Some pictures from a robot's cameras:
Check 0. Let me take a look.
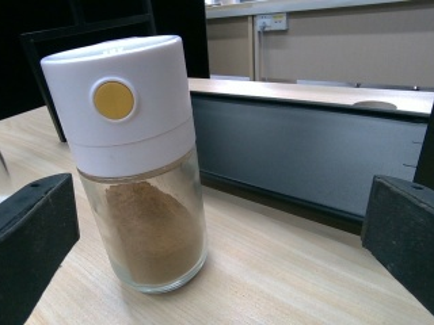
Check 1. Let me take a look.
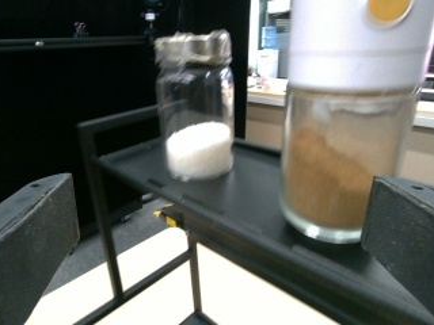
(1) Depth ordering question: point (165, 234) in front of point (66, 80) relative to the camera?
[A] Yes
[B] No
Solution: [A] Yes
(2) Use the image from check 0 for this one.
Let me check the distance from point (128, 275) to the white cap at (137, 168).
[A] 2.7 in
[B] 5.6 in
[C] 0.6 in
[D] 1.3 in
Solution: [A] 2.7 in
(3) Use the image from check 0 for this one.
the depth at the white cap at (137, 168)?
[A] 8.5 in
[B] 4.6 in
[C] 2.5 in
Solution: [B] 4.6 in
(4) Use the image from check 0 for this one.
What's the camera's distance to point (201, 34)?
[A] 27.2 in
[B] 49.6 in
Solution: [B] 49.6 in
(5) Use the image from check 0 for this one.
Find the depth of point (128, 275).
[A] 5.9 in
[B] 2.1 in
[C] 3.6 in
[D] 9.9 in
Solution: [A] 5.9 in
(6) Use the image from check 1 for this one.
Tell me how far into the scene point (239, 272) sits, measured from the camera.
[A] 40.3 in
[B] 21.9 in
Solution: [B] 21.9 in
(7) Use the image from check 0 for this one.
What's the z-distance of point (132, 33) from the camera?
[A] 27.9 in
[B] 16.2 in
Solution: [B] 16.2 in
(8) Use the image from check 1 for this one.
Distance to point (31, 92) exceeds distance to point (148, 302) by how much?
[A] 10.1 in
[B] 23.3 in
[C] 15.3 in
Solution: [B] 23.3 in
